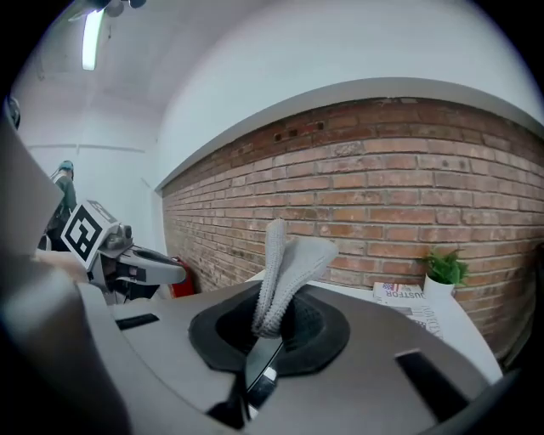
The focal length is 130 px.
**How do the grey woven cloth at column 286, row 259 and pixel column 330, row 156 compare, which is closer to the camera?**
The grey woven cloth at column 286, row 259

**Can you tell how much farther the camera is from pixel column 226, row 104 than from pixel column 374, row 145?**
18.3 cm

**Tell me how far into the scene pixel column 275, row 239 sits, measured from the camera.**
11.9 cm

**How far is pixel column 374, row 145 away from the grey woven cloth at column 286, row 259?**
49.6 cm

**Which is closer to where the photo was taken from, pixel column 236, row 175 or pixel column 266, row 114?**
Pixel column 266, row 114

**From this vantage point, how far off is pixel column 235, row 273?**
76.2 cm

**How far is pixel column 226, row 104 from pixel column 236, row 175?**
39.9 cm

